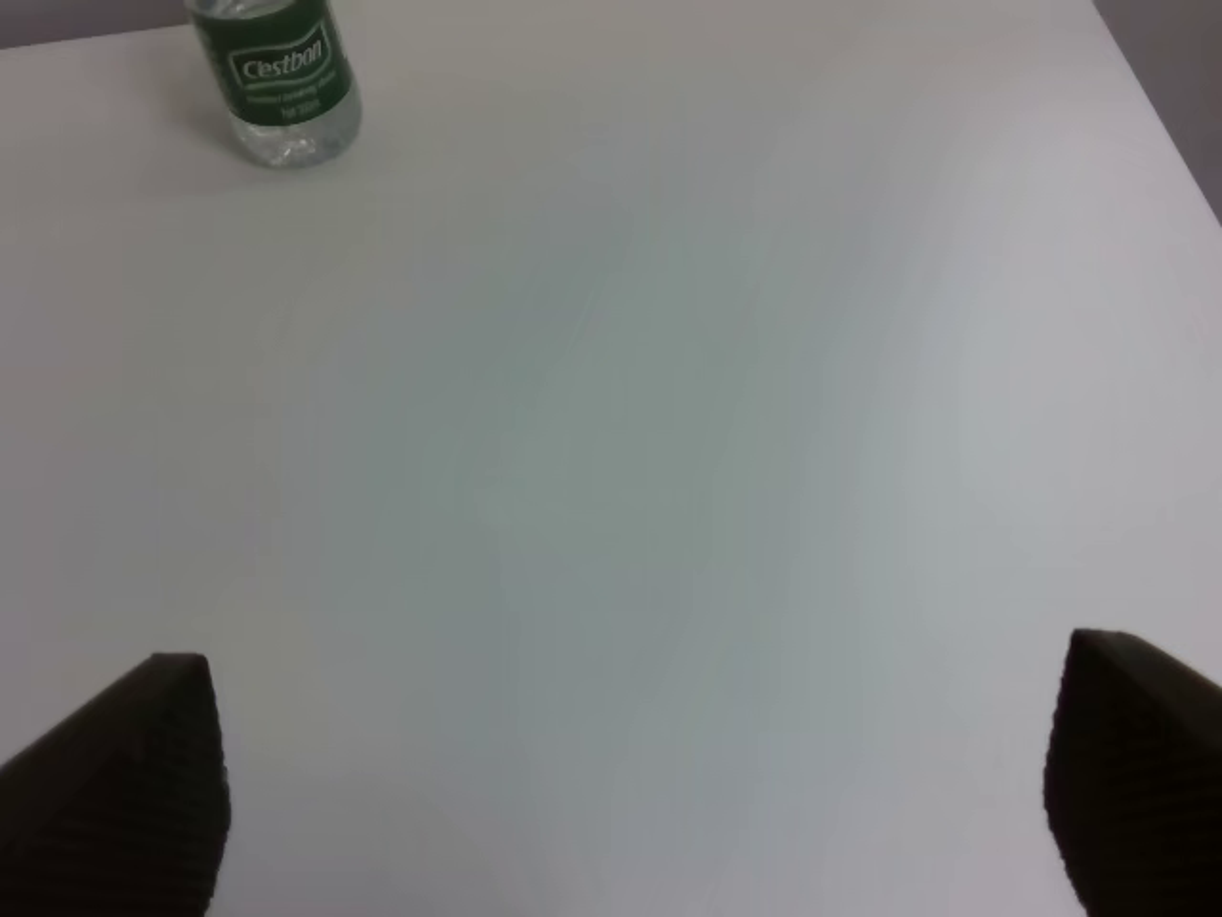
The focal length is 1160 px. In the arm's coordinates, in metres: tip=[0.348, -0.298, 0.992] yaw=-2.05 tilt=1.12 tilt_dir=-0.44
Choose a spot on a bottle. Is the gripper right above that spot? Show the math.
Bottle: at (279, 83)
Spot straight below the gripper: below the picture
Gap right in the picture ≈ -0.131 m
Gap up in the picture ≈ 0.351 m
Picture right, in the arm's axes = (cos(yaw), sin(yaw)) = (cos(-2.05), sin(-2.05)) = (-0.461, -0.887)
Picture up, in the arm's axes = (-sin(yaw), cos(yaw)) = (0.887, -0.461)
Move = gap right × picture right + gap up × picture up = -0.131 × (-0.461, -0.887) + 0.351 × (0.887, -0.461) = (0.372, -0.046) m
New position = tip + move = (0.348, -0.298) + (0.372, -0.046) = (0.720, -0.344) m
Length of the move = √(0.372² + (-0.046)²) = 0.375 m
Lined up (within 0.02 m)? 0.375 ≥ 0.02, so no
